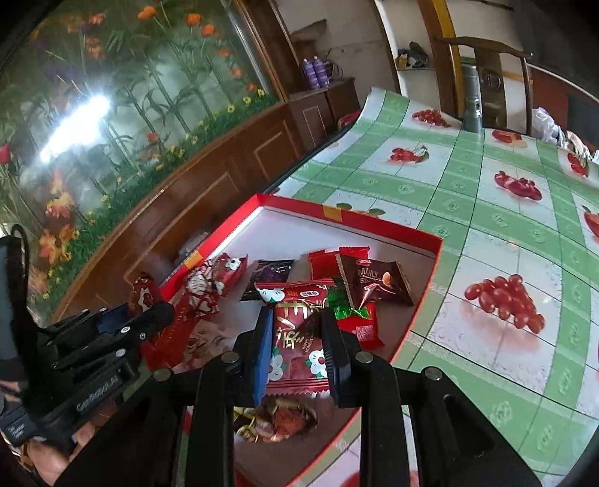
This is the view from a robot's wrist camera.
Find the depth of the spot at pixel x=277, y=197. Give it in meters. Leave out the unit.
0.308

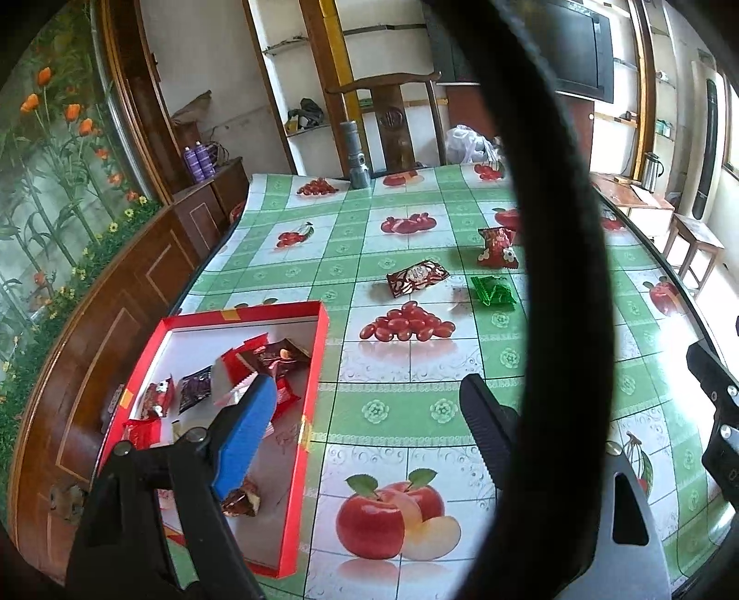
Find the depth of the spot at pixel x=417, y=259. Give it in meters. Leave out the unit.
0.366

